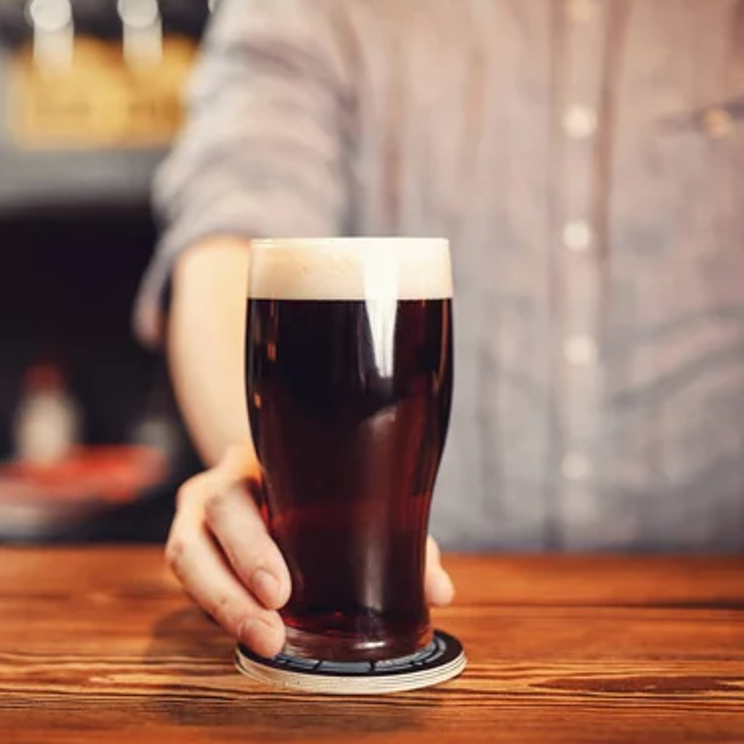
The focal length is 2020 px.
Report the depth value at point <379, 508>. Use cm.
81.7 cm.
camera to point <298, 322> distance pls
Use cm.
81.2 cm.
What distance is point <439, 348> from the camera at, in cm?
82.4 cm.
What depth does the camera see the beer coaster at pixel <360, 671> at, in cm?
78.8 cm.
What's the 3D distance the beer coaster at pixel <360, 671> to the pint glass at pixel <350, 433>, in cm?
9.4 cm.
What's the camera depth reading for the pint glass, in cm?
80.5 cm.
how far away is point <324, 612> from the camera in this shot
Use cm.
82.2 cm.
